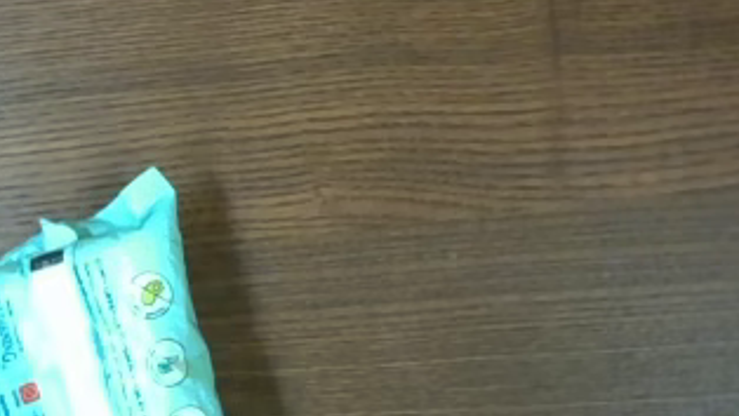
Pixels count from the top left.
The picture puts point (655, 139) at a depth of 24.2cm.
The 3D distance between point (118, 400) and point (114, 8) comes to 12.0cm.
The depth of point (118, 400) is 19.9cm.
